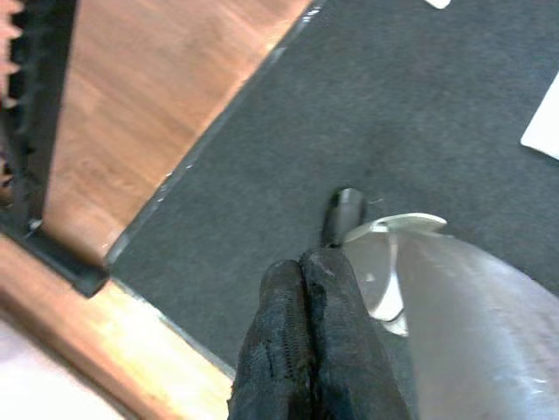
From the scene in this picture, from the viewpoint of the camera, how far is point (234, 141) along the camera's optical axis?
26.67 inches

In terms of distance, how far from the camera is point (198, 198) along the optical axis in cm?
68.1

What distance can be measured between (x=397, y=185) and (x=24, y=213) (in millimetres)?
653

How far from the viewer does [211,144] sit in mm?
678

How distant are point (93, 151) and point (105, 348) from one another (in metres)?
0.391

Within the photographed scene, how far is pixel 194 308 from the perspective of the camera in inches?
27.21

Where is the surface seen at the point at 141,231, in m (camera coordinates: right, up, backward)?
(-0.283, -0.044, -0.685)

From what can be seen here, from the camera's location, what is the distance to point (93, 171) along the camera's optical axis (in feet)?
2.223

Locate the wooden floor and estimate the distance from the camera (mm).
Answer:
[158, 96], 678 mm

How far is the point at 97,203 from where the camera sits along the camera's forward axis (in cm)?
67.9

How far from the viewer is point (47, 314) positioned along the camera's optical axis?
696mm

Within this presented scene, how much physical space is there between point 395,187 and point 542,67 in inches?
13.30

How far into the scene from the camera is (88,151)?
67.7cm

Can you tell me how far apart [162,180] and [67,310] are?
1.065 ft

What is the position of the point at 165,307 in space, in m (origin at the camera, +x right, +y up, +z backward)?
(-0.240, -0.194, -0.693)
